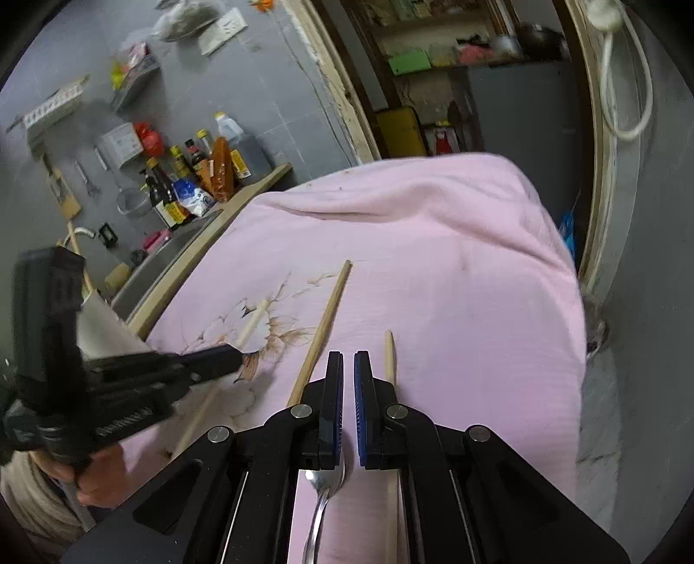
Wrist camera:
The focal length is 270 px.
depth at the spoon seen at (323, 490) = 11.3 cm
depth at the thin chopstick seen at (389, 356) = 16.3 cm
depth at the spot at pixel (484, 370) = 12.8 cm
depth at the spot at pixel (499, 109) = 67.5 cm
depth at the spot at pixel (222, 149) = 62.9 cm
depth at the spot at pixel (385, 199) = 26.0 cm
